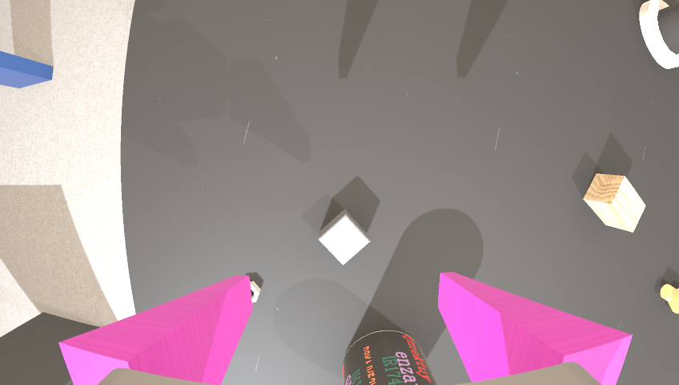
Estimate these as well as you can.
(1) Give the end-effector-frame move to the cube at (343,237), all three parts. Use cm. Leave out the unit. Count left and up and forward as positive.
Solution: (0.0, 0.3, 9.8)
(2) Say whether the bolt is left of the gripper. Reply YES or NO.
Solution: NO
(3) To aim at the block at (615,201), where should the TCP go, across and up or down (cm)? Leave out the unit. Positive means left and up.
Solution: (-24.2, 2.8)
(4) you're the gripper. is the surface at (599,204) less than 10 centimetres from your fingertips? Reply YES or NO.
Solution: NO
